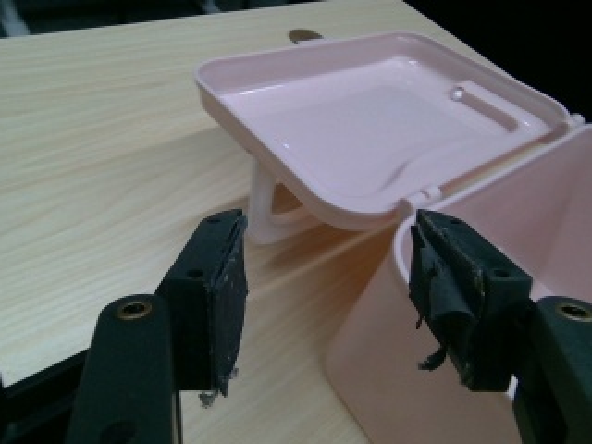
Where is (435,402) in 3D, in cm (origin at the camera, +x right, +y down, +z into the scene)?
(5.9, 7.6, 16.9)

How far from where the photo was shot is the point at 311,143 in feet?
0.805

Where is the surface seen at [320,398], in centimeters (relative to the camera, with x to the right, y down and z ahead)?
(1.5, 10.6, 24.0)

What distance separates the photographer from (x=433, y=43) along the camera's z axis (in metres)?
0.336

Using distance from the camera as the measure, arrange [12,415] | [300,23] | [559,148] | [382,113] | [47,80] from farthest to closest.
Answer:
[300,23]
[47,80]
[382,113]
[559,148]
[12,415]

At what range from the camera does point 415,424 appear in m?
0.186

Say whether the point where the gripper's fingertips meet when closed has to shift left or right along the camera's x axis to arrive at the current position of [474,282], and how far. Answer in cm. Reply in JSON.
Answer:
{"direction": "right", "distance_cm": 2.5}

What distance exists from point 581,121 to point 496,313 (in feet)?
0.764

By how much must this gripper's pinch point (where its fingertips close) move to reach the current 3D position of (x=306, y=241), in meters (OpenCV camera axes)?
(-0.002, 0.007, 0.197)

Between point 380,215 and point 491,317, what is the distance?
0.114m

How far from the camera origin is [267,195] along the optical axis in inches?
9.44

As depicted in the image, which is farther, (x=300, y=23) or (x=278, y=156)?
(x=300, y=23)

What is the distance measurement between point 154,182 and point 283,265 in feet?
0.401

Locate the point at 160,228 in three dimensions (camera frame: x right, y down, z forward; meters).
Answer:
(-0.098, 0.005, 0.290)

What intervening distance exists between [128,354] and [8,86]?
0.390m

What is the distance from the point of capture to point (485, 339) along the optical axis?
0.245ft

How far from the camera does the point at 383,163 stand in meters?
0.244

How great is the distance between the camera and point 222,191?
32.4 centimetres

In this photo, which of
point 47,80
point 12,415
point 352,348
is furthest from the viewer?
point 47,80

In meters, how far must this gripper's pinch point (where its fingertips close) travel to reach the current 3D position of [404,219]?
0.082

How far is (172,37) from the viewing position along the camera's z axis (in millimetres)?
449

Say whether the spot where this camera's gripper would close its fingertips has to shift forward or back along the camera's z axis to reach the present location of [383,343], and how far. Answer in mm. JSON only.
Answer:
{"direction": "forward", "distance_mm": 72}

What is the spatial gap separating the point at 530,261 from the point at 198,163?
0.281 m

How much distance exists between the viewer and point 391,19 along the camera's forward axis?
0.603 meters

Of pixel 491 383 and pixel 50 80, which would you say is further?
pixel 50 80

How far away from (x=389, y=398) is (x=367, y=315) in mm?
44

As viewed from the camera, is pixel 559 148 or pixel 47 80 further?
pixel 47 80
